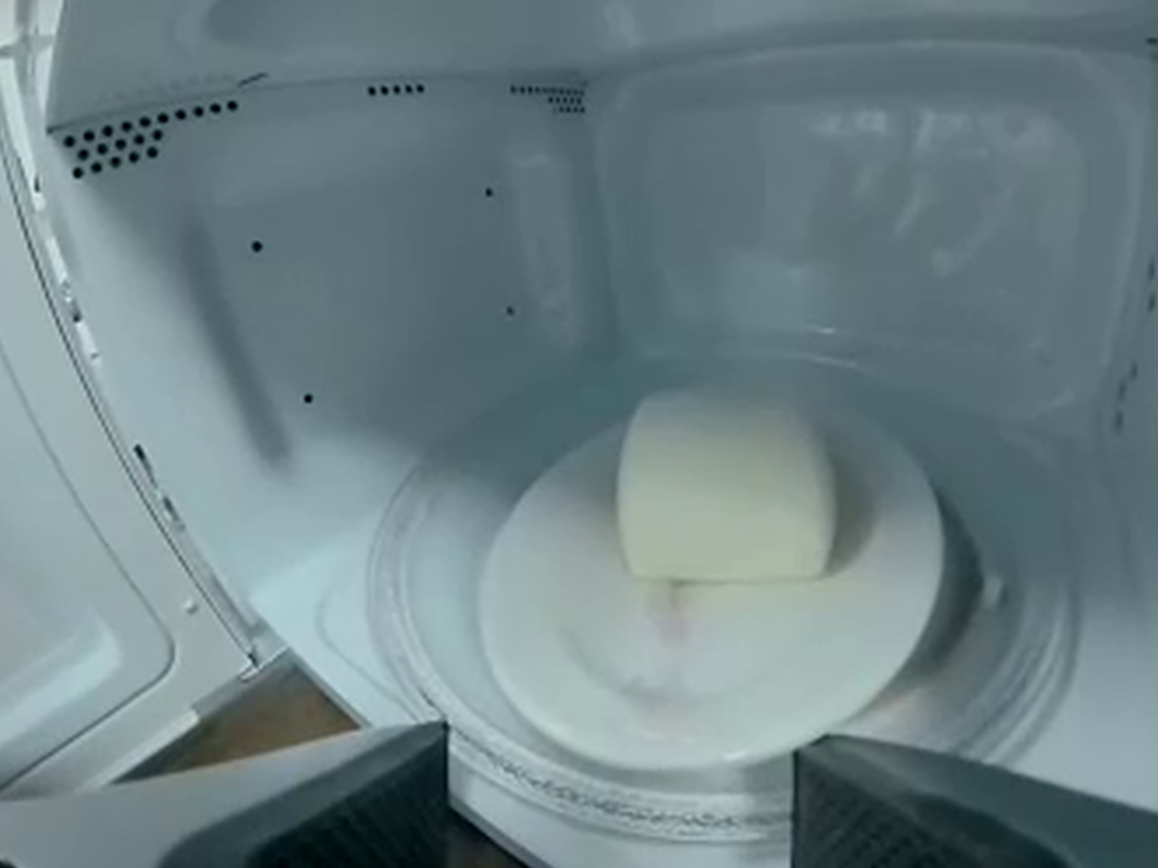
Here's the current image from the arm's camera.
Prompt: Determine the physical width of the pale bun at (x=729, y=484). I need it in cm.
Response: Around 5.8 centimeters, I'd say.

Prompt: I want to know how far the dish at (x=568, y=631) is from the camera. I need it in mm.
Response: I'd estimate 147 millimeters.

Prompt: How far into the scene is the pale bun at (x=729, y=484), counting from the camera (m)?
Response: Its depth is about 0.138 meters.

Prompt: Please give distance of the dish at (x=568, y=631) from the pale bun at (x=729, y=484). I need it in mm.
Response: About 61 millimeters, straight-line.

